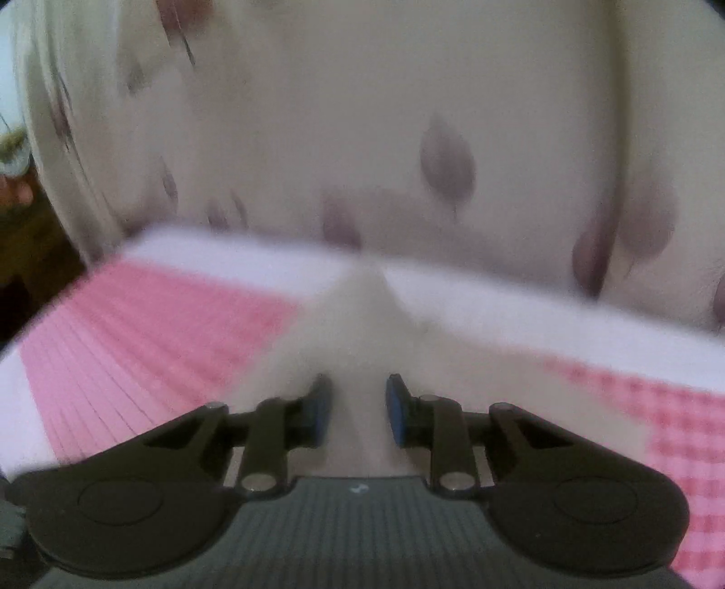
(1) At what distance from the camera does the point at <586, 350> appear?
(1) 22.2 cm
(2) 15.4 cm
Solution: (1) 22.2 cm
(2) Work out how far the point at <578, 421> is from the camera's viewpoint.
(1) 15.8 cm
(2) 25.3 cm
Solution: (1) 15.8 cm
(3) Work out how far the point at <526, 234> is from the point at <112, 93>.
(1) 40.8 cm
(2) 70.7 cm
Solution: (2) 70.7 cm
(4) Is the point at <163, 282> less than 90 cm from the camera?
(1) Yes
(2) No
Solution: (1) Yes
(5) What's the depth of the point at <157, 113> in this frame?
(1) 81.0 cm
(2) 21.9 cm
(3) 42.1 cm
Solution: (3) 42.1 cm
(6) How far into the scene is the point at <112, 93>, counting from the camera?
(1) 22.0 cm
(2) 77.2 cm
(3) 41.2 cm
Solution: (3) 41.2 cm
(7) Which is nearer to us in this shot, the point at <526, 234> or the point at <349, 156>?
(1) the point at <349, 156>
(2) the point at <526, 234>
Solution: (2) the point at <526, 234>
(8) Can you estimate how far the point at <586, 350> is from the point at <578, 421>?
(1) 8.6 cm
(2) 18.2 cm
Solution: (1) 8.6 cm
